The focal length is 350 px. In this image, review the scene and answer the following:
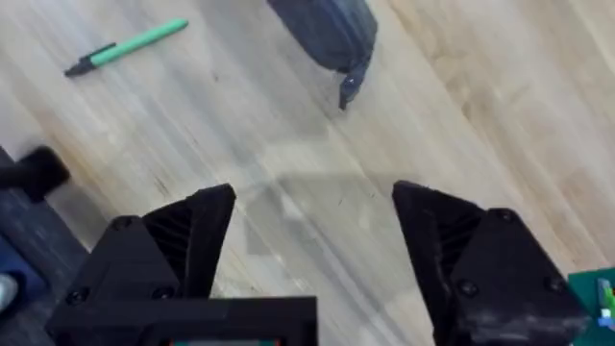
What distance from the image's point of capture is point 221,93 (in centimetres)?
40.1

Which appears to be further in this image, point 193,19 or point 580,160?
point 580,160

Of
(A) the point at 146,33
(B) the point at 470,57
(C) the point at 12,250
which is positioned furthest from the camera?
(C) the point at 12,250

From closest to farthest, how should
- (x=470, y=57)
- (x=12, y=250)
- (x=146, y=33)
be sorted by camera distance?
1. (x=146, y=33)
2. (x=470, y=57)
3. (x=12, y=250)

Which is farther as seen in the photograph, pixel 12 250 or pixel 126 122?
pixel 12 250

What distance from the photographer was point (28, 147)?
1.284 feet

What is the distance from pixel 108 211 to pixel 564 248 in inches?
21.59

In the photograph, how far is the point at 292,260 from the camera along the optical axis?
0.42 meters

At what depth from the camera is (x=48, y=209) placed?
1255 mm

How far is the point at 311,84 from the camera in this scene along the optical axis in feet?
1.33

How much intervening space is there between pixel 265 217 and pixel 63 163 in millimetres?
234

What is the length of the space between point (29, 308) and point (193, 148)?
135.0 cm

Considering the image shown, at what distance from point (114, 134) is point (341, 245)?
28.9cm

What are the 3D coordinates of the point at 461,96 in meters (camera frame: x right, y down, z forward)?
(0.178, -0.085, 0.417)

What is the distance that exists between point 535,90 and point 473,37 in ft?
0.33

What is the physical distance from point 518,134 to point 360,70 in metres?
0.21

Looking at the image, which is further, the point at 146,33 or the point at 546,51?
the point at 546,51

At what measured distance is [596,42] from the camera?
1.391 ft

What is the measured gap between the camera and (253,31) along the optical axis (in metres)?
0.40

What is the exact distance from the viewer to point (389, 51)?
0.41 metres

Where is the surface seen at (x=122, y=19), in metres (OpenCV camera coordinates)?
(-0.210, -0.165, 0.390)

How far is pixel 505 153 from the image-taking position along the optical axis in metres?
0.42

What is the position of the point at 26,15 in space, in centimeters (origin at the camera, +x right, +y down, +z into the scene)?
(-31.2, -16.6, 38.4)
